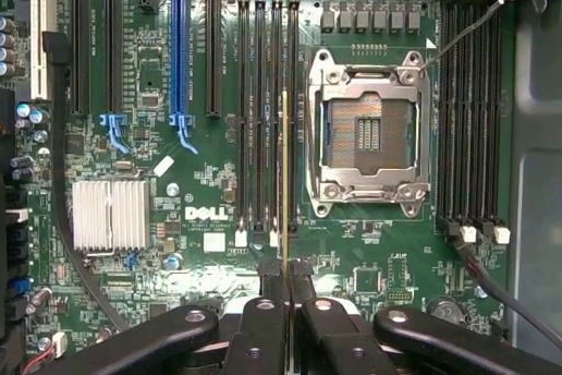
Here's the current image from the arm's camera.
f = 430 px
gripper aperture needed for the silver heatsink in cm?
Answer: 4.6 centimetres
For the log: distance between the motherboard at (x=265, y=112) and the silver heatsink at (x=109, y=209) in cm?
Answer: 11.3 centimetres
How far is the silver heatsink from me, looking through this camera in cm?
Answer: 26.2 centimetres
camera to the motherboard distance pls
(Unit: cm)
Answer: 26.4 centimetres
